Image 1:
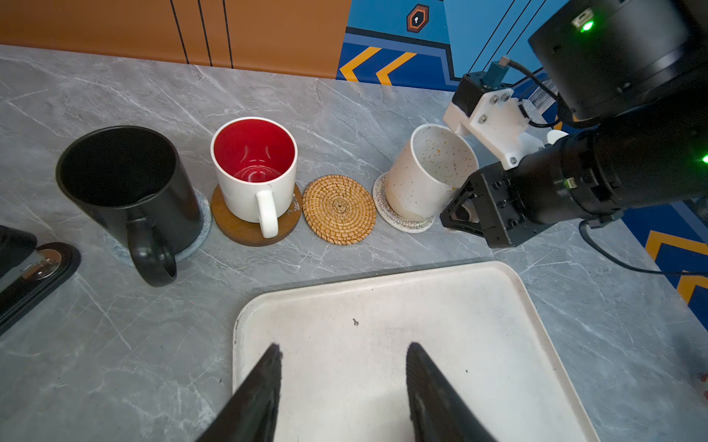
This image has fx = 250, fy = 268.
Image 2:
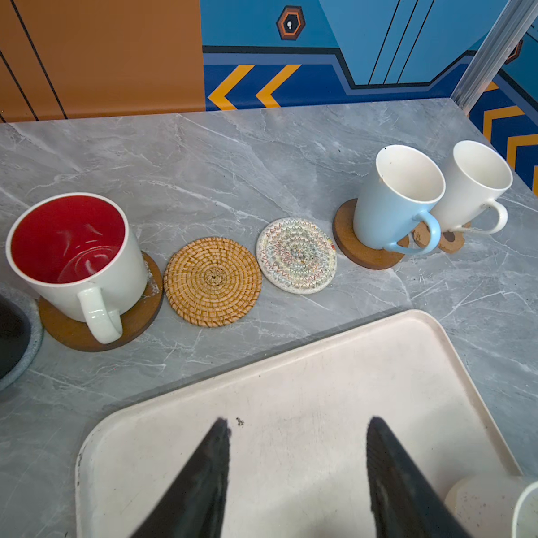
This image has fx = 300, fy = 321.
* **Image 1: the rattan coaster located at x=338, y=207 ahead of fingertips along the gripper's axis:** 256 mm
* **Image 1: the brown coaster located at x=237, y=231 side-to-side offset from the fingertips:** 124 mm to the left
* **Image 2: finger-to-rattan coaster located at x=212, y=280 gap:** 270 mm
